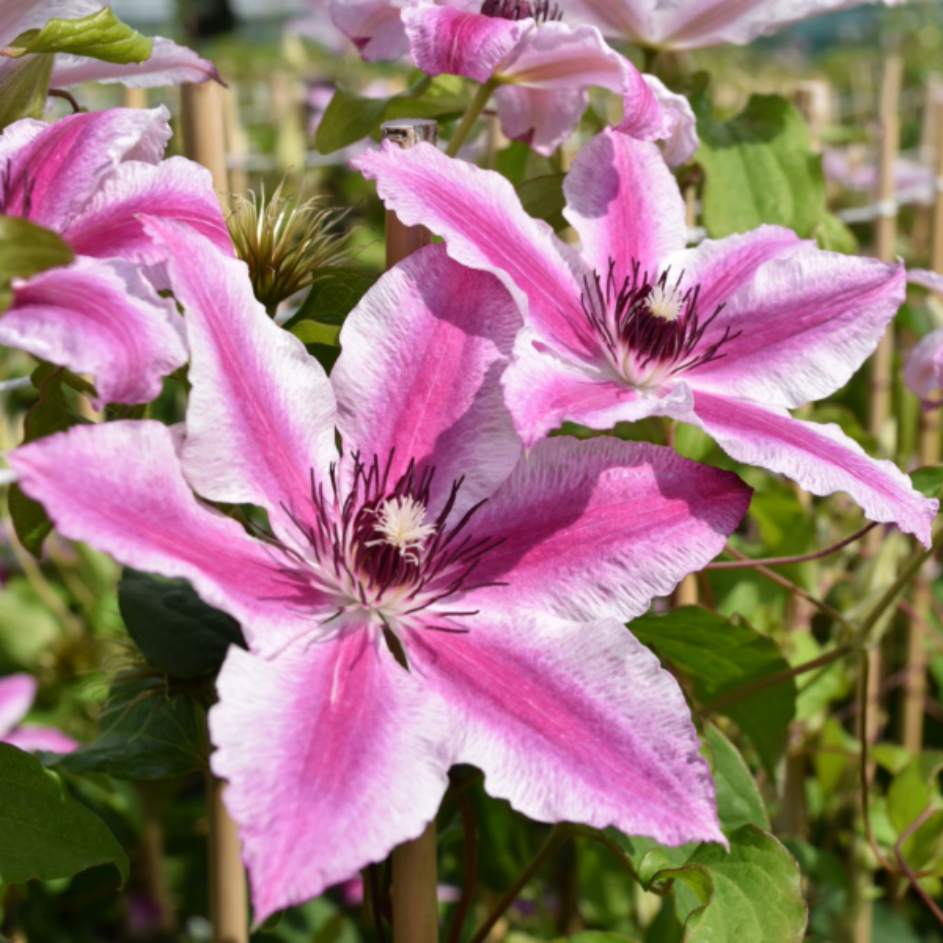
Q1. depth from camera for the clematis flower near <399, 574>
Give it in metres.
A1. 0.352

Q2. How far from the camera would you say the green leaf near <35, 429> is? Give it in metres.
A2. 0.367

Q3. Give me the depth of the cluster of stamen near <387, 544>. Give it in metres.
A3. 0.350

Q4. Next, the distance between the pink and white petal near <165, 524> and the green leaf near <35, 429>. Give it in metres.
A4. 0.057

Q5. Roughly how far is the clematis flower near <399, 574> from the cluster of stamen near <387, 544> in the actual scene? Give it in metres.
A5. 0.007

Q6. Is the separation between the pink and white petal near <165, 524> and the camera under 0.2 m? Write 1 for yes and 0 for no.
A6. 0

